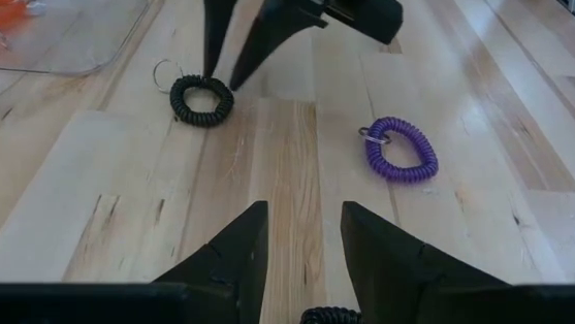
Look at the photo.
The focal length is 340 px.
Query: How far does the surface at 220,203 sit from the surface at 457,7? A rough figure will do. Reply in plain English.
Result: The actual distance between the surface at 457,7 and the surface at 220,203 is close to 37 cm.
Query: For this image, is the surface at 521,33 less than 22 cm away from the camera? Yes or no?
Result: No
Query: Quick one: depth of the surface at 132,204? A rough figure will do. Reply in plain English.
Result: As far as I can tell, the surface at 132,204 is 19 cm from the camera.
